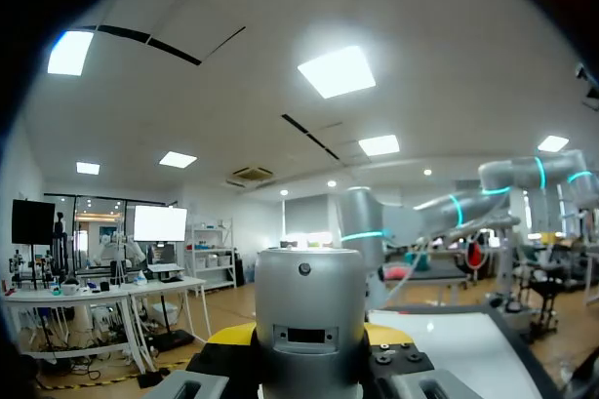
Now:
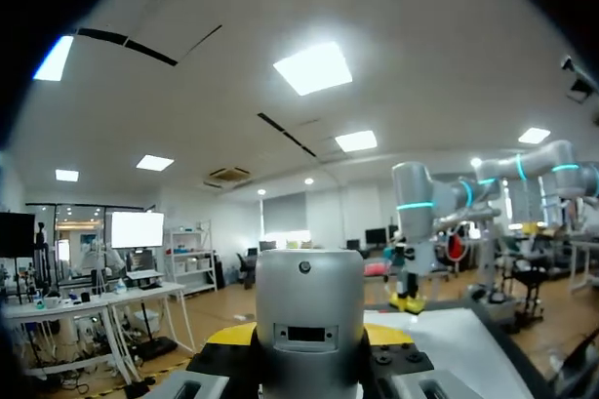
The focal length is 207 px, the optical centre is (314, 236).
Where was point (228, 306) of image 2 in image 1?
[247, 304]
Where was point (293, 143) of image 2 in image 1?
[316, 145]
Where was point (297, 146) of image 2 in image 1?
[320, 148]
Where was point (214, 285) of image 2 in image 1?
[233, 282]
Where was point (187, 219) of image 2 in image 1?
[209, 217]
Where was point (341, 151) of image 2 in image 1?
[364, 155]
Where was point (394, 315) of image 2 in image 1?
[412, 318]
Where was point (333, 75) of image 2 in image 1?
[355, 80]
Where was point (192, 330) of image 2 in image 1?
[211, 324]
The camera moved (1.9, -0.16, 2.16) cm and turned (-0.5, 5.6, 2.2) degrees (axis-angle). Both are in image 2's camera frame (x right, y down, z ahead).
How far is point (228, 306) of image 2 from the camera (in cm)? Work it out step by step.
Match in image 1: (247, 304)
Lens distortion: too large to triangulate
Depth ≈ 328.5 cm
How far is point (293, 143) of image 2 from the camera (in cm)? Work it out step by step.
Match in image 1: (316, 145)
Lens distortion: too large to triangulate
Depth ≈ 314.4 cm
